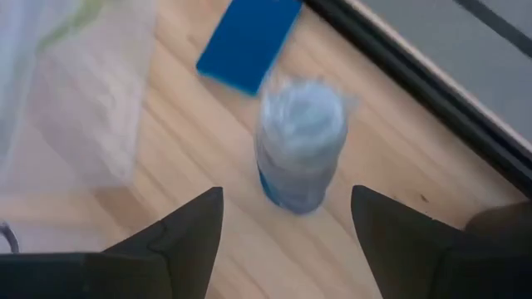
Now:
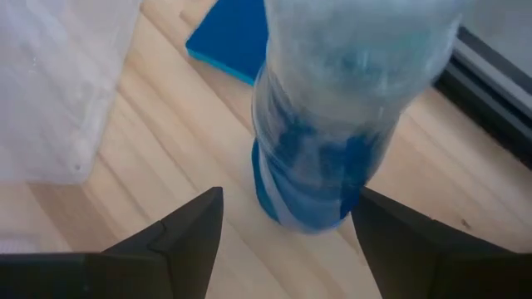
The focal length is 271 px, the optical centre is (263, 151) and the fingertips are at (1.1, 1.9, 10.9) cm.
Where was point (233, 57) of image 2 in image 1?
[236, 76]
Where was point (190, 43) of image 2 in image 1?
[200, 65]
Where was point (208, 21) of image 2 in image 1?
[212, 45]
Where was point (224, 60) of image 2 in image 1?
[229, 79]
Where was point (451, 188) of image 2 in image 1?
[407, 166]
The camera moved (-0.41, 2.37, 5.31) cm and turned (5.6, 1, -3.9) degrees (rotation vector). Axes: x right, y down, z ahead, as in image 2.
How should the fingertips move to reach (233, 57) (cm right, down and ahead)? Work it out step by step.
Same point in image 1: (236, 76)
Lens distortion: small
With the camera's turn undone = (236, 76) rotated by (-5.6, -1, 3.9) degrees = (236, 102)
Disparity in y = 102 - 57 = 45 px
Pixels from centre = 102 - 151 = -49 px
Depth = (focal length * move down - pixels from centre * move ahead) / disparity = (271 * 2.37 - (-49) * 5.31) / 45 = (642.27 - (-260.19)) / 45 = 902.46 / 45 = 20.1 cm
Right of the camera = (x - centre x) * depth / focal length = (233 - 263) * 20.1 / 271 = -2.2 cm
Down from the camera = (y - centre y) * depth / focal length = (57 - 151) * 20.1 / 271 = -7.0 cm
Offset = (right, down, depth) - fingertips = (-2.2, -7.0, 20.1) - (1.1, 1.9, 10.9) = (-3.3, -8.9, 9.2) cm
Between the fingers? no
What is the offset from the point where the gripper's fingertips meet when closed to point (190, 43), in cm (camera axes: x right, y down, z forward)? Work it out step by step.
Same point in image 1: (200, 65)
Lens distortion: small
With the camera's turn undone = (200, 65) rotated by (-5.6, -1, 3.9) degrees = (202, 89)
Disparity in y = 89 - 43 = 46 px
Pixels from centre = 89 - 151 = -62 px
Depth = (focal length * move down - pixels from centre * move ahead) / disparity = (271 * 2.37 - (-62) * 5.31) / 46 = (642.27 - (-329.22)) / 46 = 971.49 / 46 = 21.1 cm
Right of the camera = (x - centre x) * depth / focal length = (190 - 263) * 21.1 / 271 = -5.7 cm
Down from the camera = (y - centre y) * depth / focal length = (43 - 151) * 21.1 / 271 = -8.4 cm
Offset = (right, down, depth) - fingertips = (-5.7, -8.4, 21.1) - (1.1, 1.9, 10.9) = (-6.8, -10.3, 10.2) cm
Between the fingers? no
